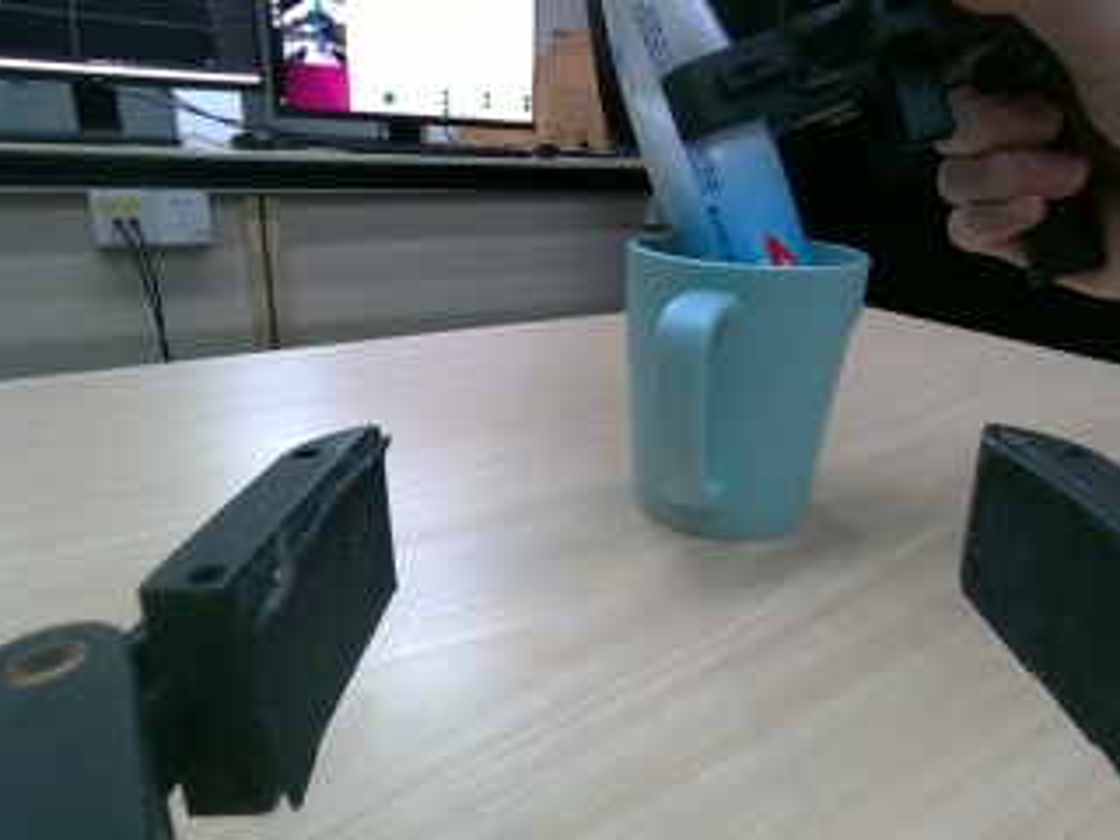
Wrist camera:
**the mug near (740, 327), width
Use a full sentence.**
The width across the mug near (740, 327) works out to 7.1 centimetres.

